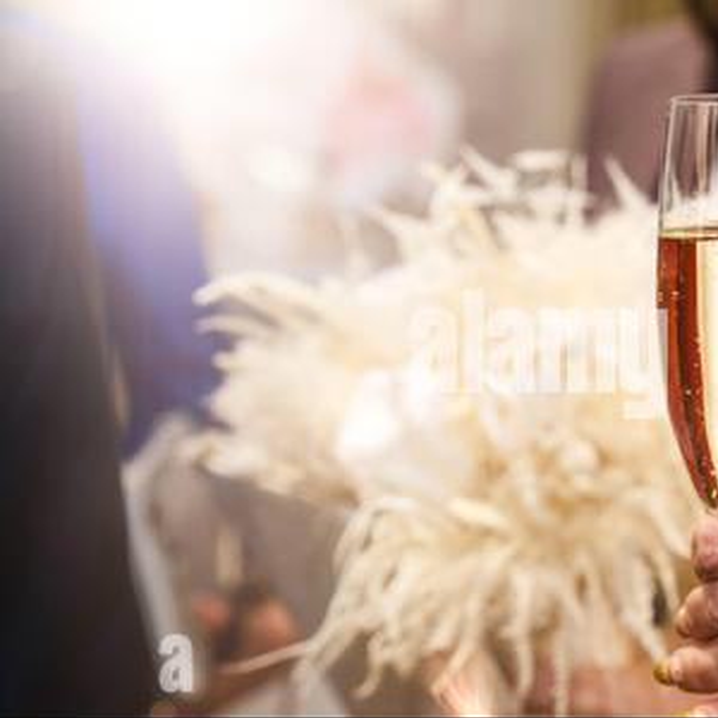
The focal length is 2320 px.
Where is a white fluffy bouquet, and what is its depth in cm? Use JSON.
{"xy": [472, 431], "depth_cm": 99.0}
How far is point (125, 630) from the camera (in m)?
1.232
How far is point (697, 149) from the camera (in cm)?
77.7
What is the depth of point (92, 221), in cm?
122.6
